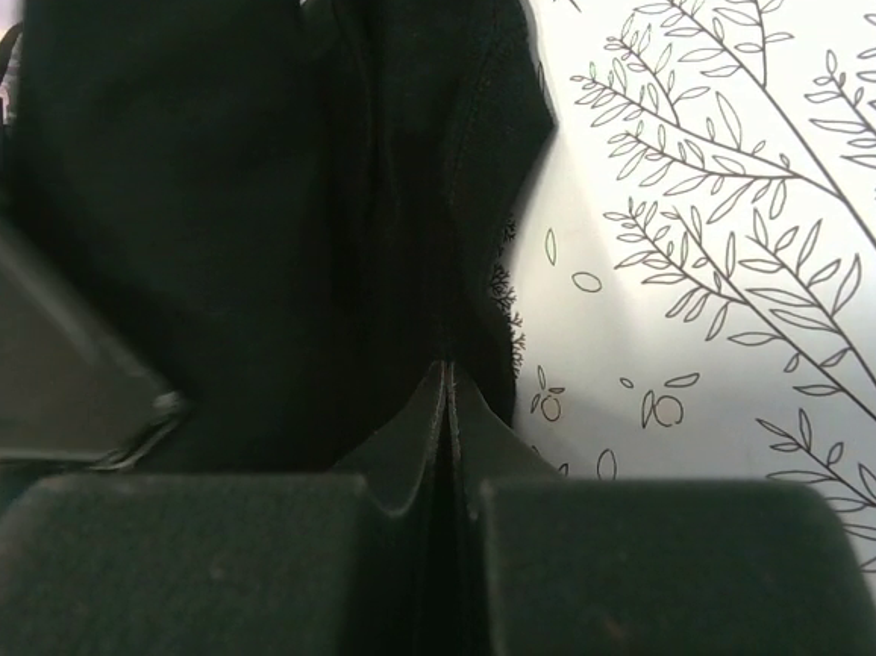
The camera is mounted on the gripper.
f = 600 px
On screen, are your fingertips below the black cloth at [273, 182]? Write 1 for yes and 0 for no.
1.
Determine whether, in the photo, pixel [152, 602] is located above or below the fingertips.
Below.
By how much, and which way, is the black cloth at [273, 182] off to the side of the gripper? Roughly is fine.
Left: 0.04 meters.
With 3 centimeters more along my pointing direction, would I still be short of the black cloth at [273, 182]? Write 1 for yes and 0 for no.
0
